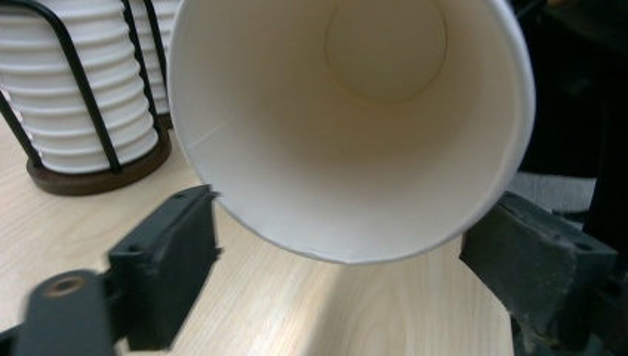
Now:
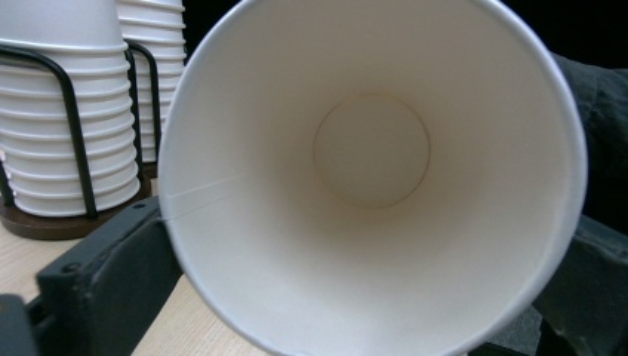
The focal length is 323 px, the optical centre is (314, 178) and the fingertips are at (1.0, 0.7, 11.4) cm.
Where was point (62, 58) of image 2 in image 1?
[52, 1]
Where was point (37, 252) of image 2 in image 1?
[73, 208]
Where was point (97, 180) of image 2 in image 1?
[114, 132]
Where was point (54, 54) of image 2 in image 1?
out of view
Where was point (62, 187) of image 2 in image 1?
[82, 142]
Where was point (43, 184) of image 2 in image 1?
[63, 141]
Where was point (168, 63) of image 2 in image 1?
[164, 1]
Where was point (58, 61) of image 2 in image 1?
[48, 5]
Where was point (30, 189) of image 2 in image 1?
[52, 147]
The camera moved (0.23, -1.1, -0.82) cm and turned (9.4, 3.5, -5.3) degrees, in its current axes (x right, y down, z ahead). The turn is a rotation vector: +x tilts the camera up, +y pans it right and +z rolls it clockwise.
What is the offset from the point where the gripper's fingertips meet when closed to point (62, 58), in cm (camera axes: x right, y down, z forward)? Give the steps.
In image 1: (52, 1)
Lens distortion: small
With the camera's turn undone = (52, 1) rotated by (-9.4, -3.5, 5.3) degrees = (55, 35)
Shift in y = 35 − 58 = -23 px
Pixels from centre = 35 − 178 = -143 px
Depth = (focal length × move down − pixels from centre × move ahead) / shift = (323 × (-1.1) − (-143) × (-0.82)) / (-23) = (-355.3 − 117.26) / (-23) = -472.56 / (-23) = 20.5 cm
Right of the camera ≈ -16.2 cm
Down from the camera ≈ -7.7 cm
Offset = (right, down, depth) − fingertips = (-16.2, -7.7, 20.5) − (1.0, 0.7, 11.4) = (-17.2, -8.4, 9.1) cm
Between the fingers? no
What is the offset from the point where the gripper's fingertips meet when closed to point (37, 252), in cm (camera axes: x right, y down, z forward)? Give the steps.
In image 1: (73, 208)
Lens distortion: small, but the shift is too small to rely on once the turn is undone
Estimated depth ≈ 22.2 cm
Right of the camera ≈ -19.3 cm
Down from the camera ≈ 5.2 cm
Offset = (right, down, depth) − fingertips = (-19.3, 5.2, 22.2) − (1.0, 0.7, 11.4) = (-20.3, 4.5, 10.8) cm
Between the fingers? no
